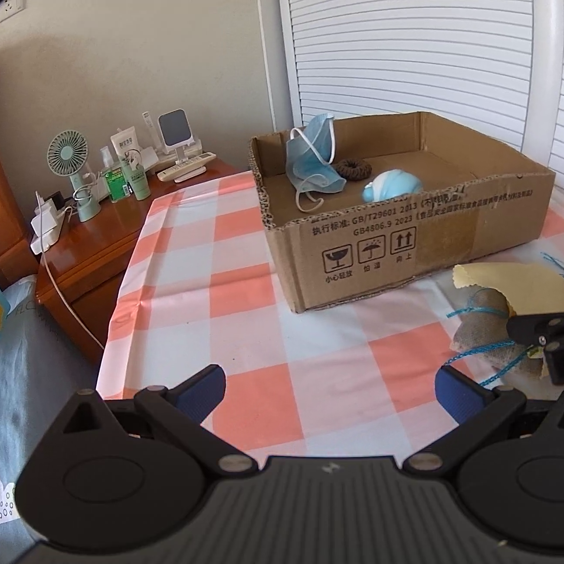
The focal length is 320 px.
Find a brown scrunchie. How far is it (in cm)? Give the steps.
Pixel: (352, 169)
Edges: (335, 170), (372, 170)
Apparent span = 372 - 335 = 37 px
Actual span ≈ 4.2 cm
Distance = focal length · actual span / apparent span = 320 · 4.2 / 37 = 36.3 cm
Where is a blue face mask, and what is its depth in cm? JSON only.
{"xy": [308, 145], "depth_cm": 29.0}
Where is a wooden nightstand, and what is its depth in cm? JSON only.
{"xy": [91, 253], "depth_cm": 44.5}
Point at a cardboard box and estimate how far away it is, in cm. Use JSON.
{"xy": [482, 202], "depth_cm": 21.5}
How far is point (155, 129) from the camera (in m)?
0.645
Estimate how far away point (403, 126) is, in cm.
40.5
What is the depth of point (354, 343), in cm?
21.5
